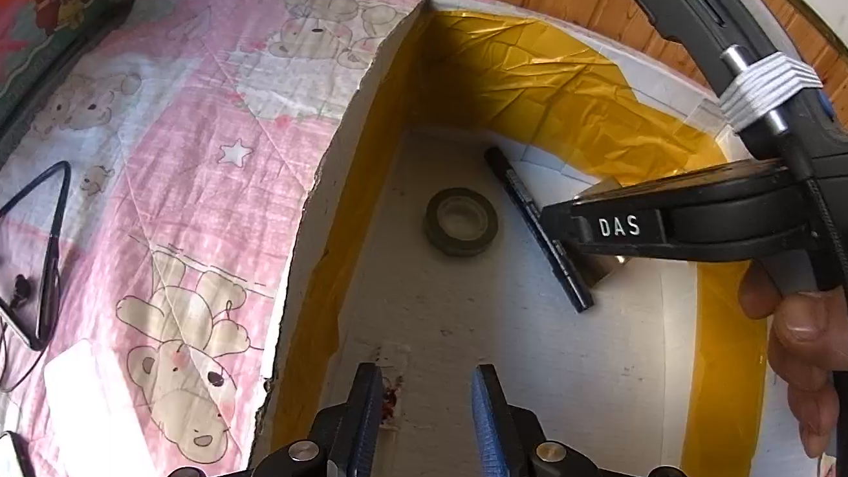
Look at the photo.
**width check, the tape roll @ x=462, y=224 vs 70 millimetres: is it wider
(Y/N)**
N.

